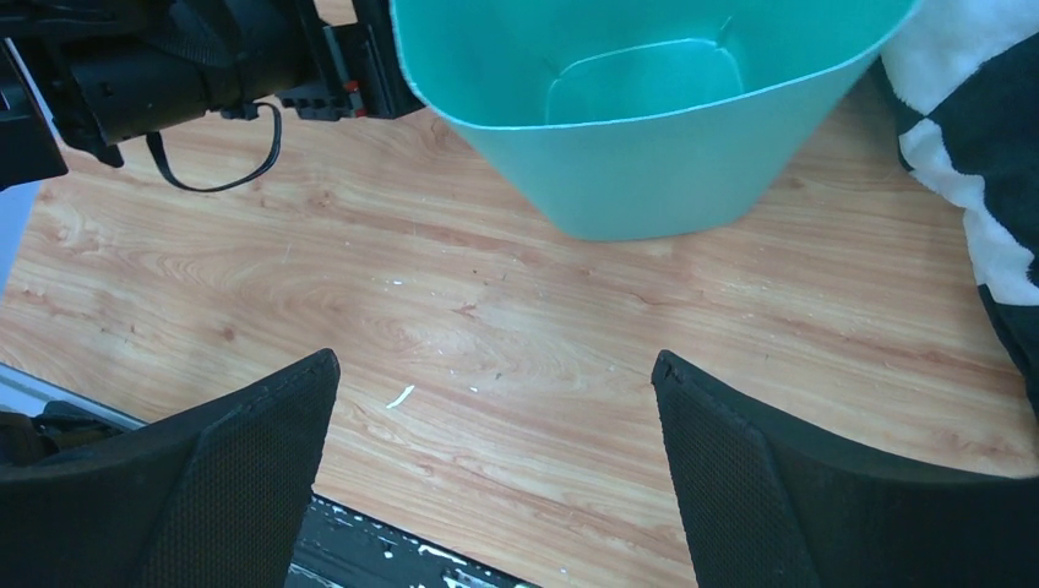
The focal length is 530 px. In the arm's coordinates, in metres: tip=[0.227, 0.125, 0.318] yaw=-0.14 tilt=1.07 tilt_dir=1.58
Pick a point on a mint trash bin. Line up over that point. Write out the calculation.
Mint trash bin: at (651, 82)
Going straight down, the gripper lands at: (605, 380)
Gap right in the image ≈ 0.050 m
Gap up in the image ≈ 0.257 m
Image right, in the arm's axes = (cos(yaw), sin(yaw)) = (cos(-0.14), sin(-0.14)) = (0.990, -0.140)
Image up, in the arm's axes = (-sin(yaw), cos(yaw)) = (0.140, 0.990)
Move = gap right * image right + gap up * image up = 0.050 * (0.990, -0.140) + 0.257 * (0.140, 0.990) = (0.085, 0.247) m
New position = tip + move = (0.227, 0.125) + (0.085, 0.247) = (0.312, 0.372) m
Length of the move = sqrt(0.085^2 + 0.247^2) = 0.261 m
Lined up already (within 0.02 m)? 0.261 >= 0.02, so no
